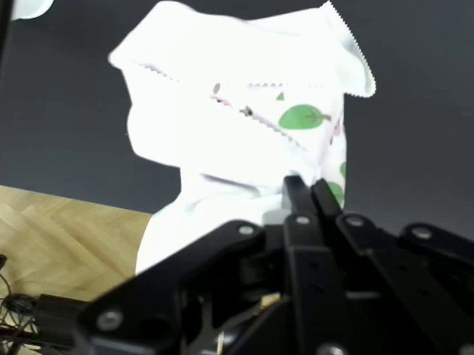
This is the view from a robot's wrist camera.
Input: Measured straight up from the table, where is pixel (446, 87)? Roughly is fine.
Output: 0 cm
